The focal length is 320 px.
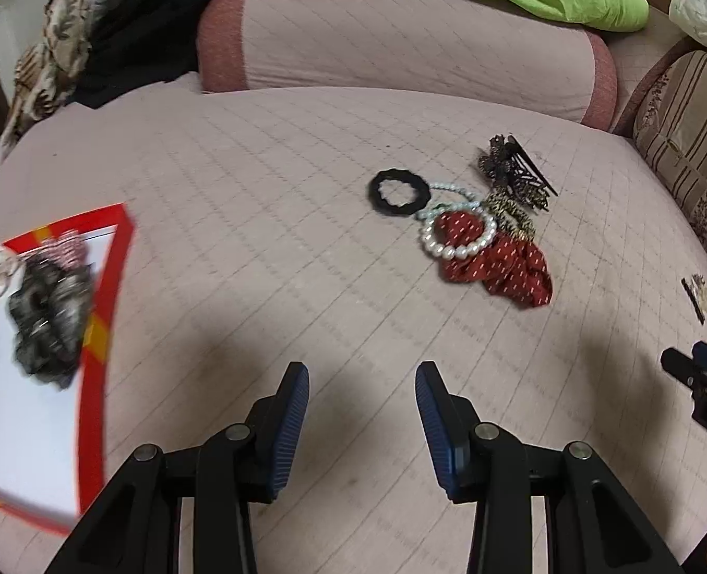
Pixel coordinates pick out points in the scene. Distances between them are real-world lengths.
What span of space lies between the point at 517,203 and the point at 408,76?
299 mm

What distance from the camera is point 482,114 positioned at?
0.391 metres

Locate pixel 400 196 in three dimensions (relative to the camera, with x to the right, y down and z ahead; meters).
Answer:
(0.042, -0.082, 0.278)

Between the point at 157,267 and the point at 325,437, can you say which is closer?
the point at 325,437

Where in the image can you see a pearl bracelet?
(460,234)

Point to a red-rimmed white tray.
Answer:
[22,408]

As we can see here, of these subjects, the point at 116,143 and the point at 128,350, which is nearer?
the point at 128,350

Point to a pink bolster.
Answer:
[402, 37]

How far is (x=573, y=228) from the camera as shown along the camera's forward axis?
10.78 inches

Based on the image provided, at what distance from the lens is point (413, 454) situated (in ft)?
0.545

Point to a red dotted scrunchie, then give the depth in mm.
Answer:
[510, 266], 210 mm

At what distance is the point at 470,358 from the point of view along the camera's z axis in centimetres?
20.1

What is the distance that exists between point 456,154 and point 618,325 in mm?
245

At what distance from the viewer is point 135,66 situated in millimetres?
390

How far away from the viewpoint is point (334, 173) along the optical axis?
28.9cm

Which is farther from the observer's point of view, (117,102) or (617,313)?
(117,102)

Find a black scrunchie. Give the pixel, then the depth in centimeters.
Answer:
(398, 193), 28.0 centimeters

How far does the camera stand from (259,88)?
1.428 feet

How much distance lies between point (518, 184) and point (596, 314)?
0.473 ft

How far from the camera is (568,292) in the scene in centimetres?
23.3

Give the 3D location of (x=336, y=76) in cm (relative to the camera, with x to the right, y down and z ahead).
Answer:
(-3.0, -33.2, 42.8)

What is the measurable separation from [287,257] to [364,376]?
0.347 feet

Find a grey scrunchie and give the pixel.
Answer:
(51, 317)
